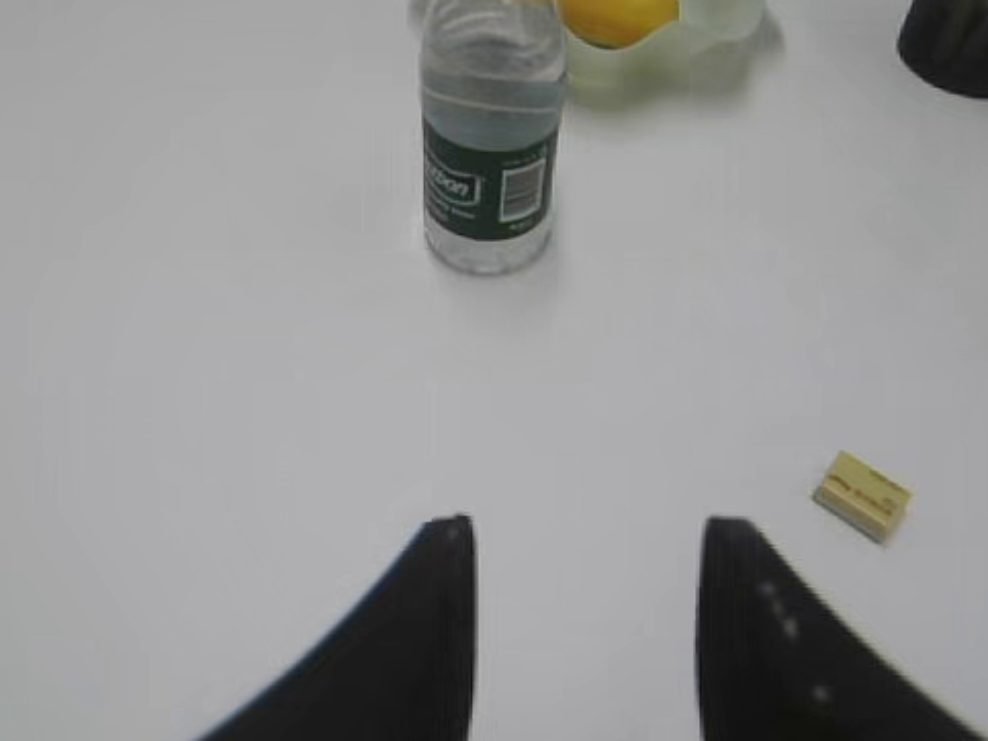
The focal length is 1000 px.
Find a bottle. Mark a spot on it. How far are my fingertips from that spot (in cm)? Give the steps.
Where the fingertips would meet: at (585, 616), depth ~ 12.0 cm
Bottle: at (491, 95), depth ~ 38.3 cm
Forward = object depth - fingertip depth = 38.3 - 12.0 = 26.3 cm
Right of the fingertips ~ -3.0 cm
Down from the fingertips ~ -12.0 cm
Distance = sqrt(forward**2 + right**2 + down**2) = sqrt(26.3**2 + (-3.0)**2 + (-12.0)**2) = 29.1 cm
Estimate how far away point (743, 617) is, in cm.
9.4
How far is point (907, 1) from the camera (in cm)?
64.7
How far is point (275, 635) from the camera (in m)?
0.35
